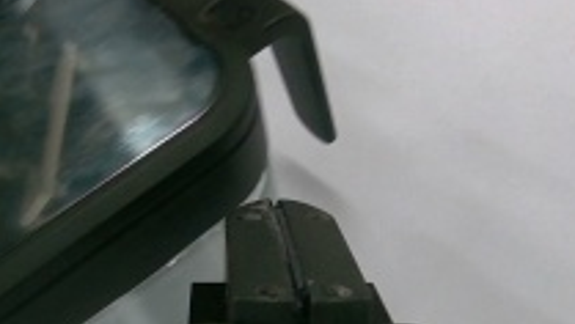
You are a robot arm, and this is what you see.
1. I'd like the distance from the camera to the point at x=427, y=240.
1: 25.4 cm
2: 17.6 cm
2
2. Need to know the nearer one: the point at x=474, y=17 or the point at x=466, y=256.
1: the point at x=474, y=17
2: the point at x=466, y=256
2
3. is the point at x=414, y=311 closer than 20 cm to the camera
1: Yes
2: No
1
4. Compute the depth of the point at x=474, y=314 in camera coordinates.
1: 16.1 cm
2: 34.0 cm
1
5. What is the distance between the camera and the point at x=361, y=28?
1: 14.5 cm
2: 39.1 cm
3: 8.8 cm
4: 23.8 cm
4
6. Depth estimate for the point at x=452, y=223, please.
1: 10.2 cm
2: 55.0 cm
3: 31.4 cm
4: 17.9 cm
4
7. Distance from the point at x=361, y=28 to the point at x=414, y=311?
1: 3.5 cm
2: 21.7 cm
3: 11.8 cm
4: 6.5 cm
3
